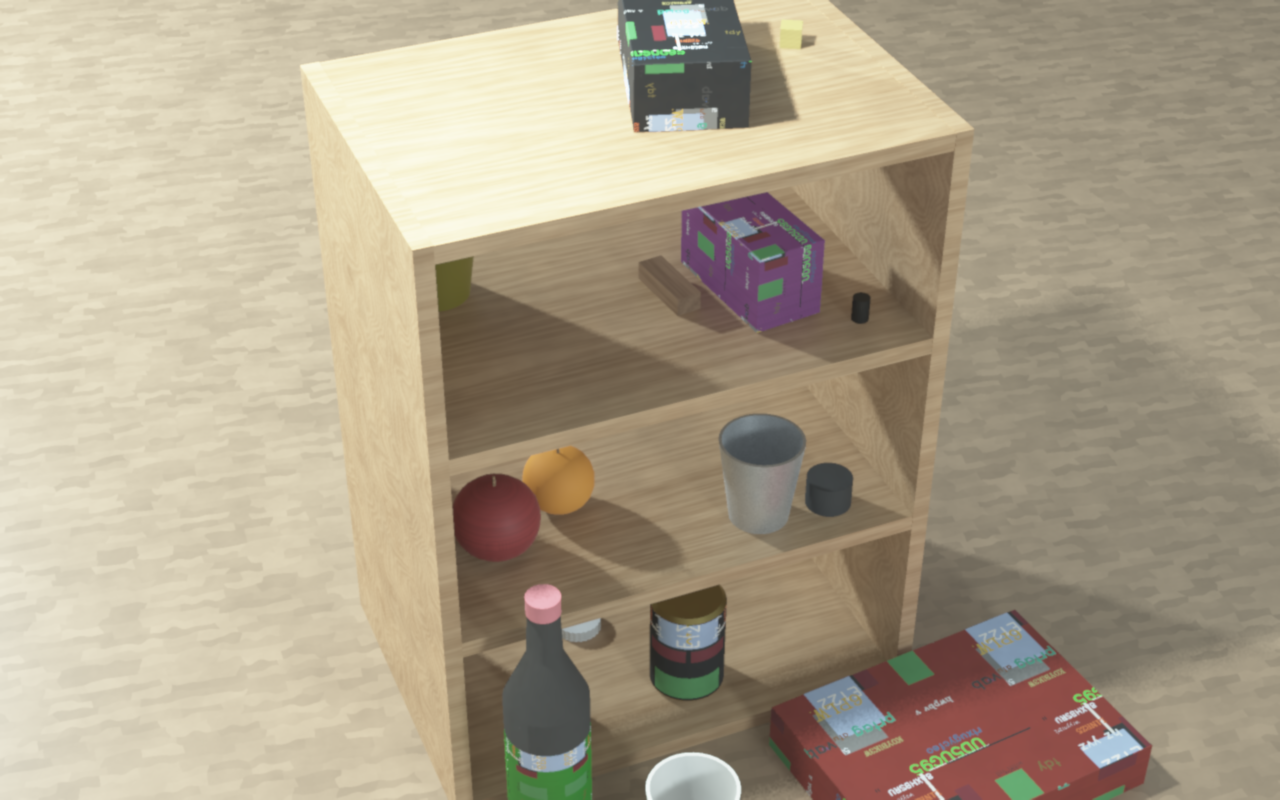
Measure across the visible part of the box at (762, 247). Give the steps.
True size ≈ 9.8 cm
Edges: (718, 295), (793, 215)
Apparent size = √((793 − 718)² + (295 − 215)²) = 110 px
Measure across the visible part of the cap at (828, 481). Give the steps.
True size ≈ 5.1 cm
Edges: (827, 516), (830, 463)
Apparent size = √((830 − 827)² + (516 − 463)²) = 53 px
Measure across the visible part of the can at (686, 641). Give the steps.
True size ≈ 7.1 cm
Edges: (650, 641), (724, 643)
Apparent size = √((724 − 650)² + (643 − 641)²) = 74 px
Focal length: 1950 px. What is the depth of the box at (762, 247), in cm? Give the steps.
Distance from the camera = focal length × true size ÷ apparent size = 1950 × 9.8 ÷ 110 = 173.7 cm
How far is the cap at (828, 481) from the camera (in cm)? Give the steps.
Distance from the camera = focal length × true size ÷ apparent size = 1950 × 5.1 ÷ 53 = 187.6 cm
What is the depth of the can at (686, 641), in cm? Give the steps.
Distance from the camera = focal length × true size ÷ apparent size = 1950 × 7.1 ÷ 74 = 187.1 cm
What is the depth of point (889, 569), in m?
1.900
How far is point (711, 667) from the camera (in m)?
1.889
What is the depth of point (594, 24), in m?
1.735
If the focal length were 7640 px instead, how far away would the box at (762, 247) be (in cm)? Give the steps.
Distance from the camera = focal length × true size ÷ apparent size = 7640 × 9.8 ÷ 110 = 680.7 cm
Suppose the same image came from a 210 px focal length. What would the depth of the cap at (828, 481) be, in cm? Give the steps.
Distance from the camera = focal length × true size ÷ apparent size = 210 × 5.1 ÷ 53 = 20.2 cm
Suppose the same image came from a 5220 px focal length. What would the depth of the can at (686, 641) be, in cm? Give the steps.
Distance from the camera = focal length × true size ÷ apparent size = 5220 × 7.1 ÷ 74 = 500.8 cm
